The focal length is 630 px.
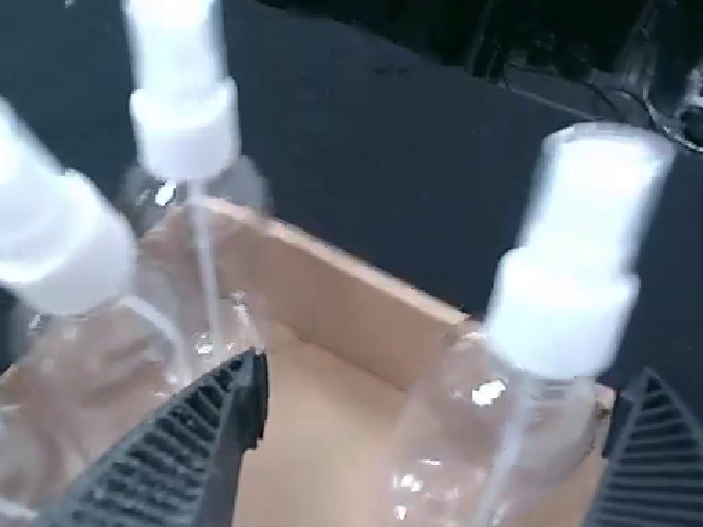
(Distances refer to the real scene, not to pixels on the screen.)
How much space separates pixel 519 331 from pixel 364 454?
10.8 cm

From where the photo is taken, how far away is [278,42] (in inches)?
12.88

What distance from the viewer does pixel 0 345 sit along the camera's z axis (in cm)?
23.0

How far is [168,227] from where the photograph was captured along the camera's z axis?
0.160 meters

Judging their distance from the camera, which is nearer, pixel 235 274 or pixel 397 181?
pixel 235 274

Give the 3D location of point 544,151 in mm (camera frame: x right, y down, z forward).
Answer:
(90, -53, 300)

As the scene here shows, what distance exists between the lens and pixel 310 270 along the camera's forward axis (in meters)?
0.205

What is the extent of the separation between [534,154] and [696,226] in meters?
0.075

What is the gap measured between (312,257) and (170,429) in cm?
10.5

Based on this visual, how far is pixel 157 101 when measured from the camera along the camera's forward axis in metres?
0.136

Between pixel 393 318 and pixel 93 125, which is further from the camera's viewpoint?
pixel 93 125

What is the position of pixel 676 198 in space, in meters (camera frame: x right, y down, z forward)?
(0.145, -0.029, 0.290)

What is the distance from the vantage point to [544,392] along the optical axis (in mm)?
134

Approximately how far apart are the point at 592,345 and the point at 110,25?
0.302 metres

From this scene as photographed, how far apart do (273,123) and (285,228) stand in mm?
111

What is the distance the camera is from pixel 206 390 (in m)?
0.111

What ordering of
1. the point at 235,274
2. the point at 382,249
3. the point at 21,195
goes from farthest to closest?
the point at 382,249
the point at 235,274
the point at 21,195

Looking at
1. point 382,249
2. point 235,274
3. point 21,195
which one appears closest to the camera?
point 21,195

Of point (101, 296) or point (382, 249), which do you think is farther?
point (382, 249)

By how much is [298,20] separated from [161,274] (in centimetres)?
23.5

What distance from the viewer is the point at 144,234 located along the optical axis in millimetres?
161

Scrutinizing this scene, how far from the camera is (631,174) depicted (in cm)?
10.9

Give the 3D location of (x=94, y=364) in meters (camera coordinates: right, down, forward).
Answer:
(-0.056, 0.022, 0.135)
